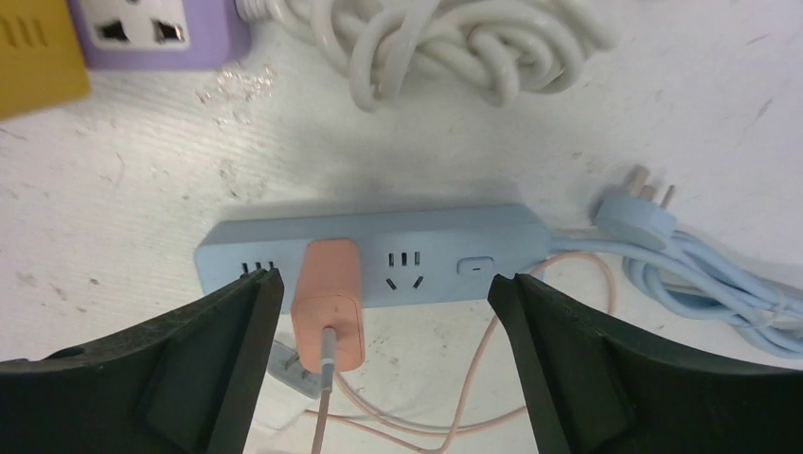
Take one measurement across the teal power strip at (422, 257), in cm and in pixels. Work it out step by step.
Real size ≈ 17.2 cm
Edge pixels: (198, 270), (548, 250)
Size in the image = √((548 − 198)² + (270 − 250)²) = 351 px
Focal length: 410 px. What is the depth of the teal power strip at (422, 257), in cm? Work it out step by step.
Distance from the camera = focal length × real size / size in the image = 410 × 17.2 / 351 = 20.1 cm
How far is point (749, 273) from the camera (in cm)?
26.4
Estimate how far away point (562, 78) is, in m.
0.167
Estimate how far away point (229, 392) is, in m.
0.105
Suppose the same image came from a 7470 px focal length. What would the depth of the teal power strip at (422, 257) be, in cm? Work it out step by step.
Distance from the camera = focal length × real size / size in the image = 7470 × 17.2 / 351 = 366.1 cm
